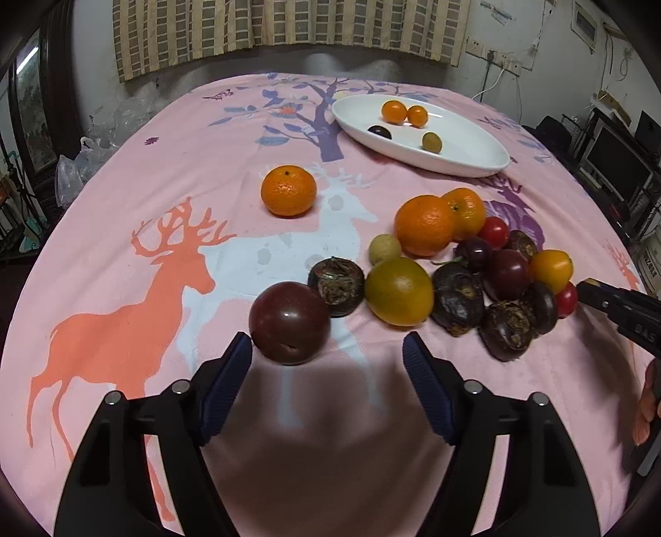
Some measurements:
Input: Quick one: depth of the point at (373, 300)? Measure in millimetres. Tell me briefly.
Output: The range from the camera to the point at (373, 300) is 135 mm.
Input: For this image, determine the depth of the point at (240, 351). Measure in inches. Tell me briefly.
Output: Seen from the camera, the point at (240, 351) lies at a depth of 3.8 in.
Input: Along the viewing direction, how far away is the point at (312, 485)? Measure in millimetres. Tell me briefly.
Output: Relative to the camera, the point at (312, 485) sits at a depth of 89 mm.
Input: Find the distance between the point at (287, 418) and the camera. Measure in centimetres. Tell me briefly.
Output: Relative to the camera, the point at (287, 418) sits at a depth of 11.0 cm.
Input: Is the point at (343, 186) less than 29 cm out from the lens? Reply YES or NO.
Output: YES
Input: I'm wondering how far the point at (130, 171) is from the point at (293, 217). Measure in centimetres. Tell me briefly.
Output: Measured in 3D, the distance from the point at (293, 217) to the point at (130, 171) is 24.4 cm.
